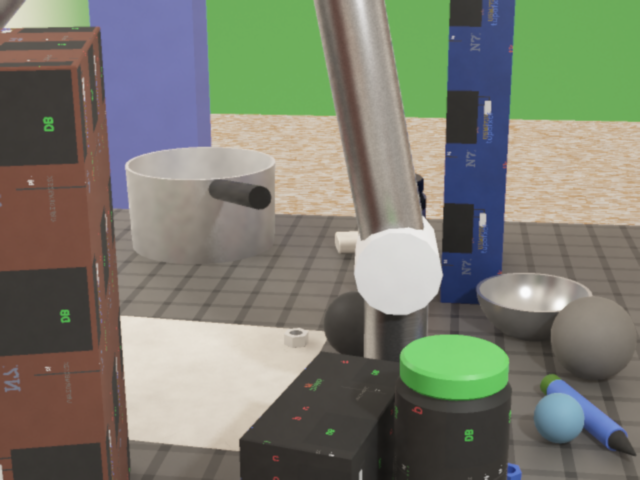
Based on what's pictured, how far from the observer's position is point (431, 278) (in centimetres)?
67.9

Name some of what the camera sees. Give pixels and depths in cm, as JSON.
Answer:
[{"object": "marker", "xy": [592, 417], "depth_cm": 71.3}, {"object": "plug", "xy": [346, 242], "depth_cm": 111.6}]

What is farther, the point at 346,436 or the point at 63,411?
the point at 346,436

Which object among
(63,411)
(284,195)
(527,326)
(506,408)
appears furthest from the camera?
(284,195)

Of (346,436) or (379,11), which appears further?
(379,11)

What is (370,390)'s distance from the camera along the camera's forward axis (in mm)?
619

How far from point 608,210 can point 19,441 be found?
329.1 cm

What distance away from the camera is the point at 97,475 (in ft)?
1.57

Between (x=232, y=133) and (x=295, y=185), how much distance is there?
110.9cm

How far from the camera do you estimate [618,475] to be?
66.6 cm

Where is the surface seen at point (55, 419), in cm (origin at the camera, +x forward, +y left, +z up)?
(46.6, 12.3, -8.3)

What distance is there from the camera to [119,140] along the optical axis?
2.40m

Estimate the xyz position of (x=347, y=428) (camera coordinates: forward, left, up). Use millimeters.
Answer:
(572, -16, -108)

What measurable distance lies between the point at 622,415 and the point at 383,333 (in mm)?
197

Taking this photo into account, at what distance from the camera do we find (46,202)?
43.6 cm

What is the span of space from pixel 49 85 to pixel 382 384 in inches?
11.82

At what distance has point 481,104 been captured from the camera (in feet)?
3.00

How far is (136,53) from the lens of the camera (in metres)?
2.34
